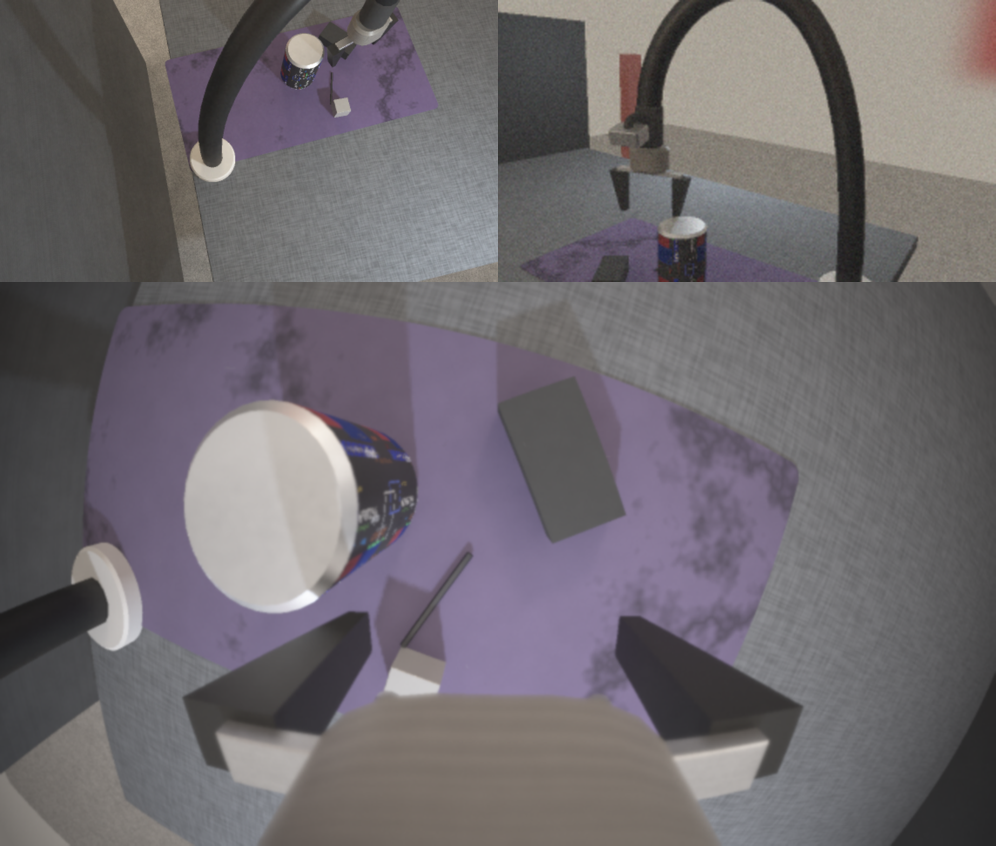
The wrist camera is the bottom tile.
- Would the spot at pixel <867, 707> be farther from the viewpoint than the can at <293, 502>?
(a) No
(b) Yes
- b
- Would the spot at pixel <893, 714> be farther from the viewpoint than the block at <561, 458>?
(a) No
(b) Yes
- b
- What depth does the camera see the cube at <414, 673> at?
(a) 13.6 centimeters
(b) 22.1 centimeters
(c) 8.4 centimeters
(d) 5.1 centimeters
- b
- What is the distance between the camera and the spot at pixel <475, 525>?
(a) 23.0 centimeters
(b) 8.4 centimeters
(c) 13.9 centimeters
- a
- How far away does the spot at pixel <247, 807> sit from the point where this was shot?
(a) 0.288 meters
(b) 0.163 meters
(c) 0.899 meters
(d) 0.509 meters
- a
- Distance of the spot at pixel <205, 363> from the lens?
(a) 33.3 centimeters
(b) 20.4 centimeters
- b
